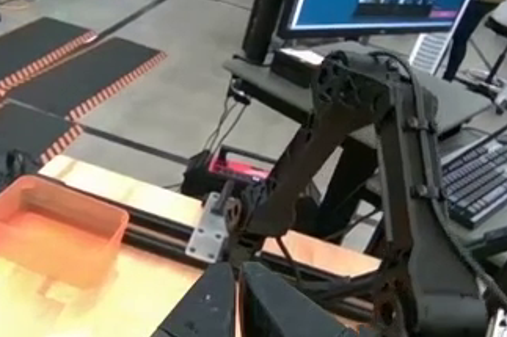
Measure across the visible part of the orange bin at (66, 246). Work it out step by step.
Real span ≈ 13.6 cm
Edges: (34, 270), (67, 187)
Span in the image = √((67 − 34)² + (270 − 187)²) = 89 px
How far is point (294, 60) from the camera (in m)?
1.141
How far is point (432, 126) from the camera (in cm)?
44.9
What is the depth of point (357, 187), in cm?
105.4
